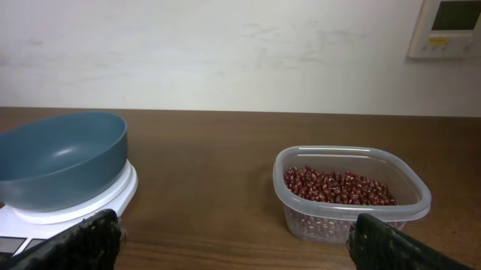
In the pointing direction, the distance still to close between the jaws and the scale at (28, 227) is 13.9 centimetres.
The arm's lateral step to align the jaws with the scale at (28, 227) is 24.7 centimetres left.
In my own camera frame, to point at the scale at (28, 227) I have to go down.
